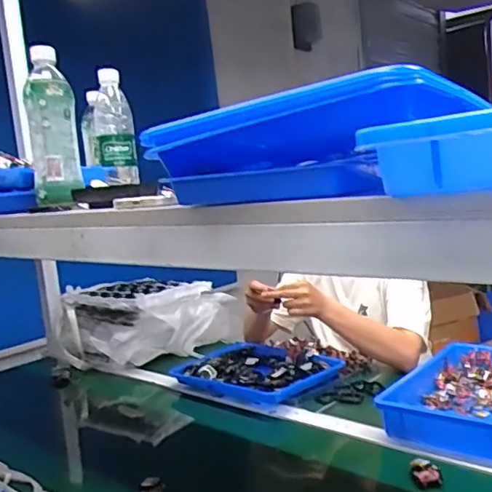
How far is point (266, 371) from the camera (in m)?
1.167
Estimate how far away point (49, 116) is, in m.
0.732
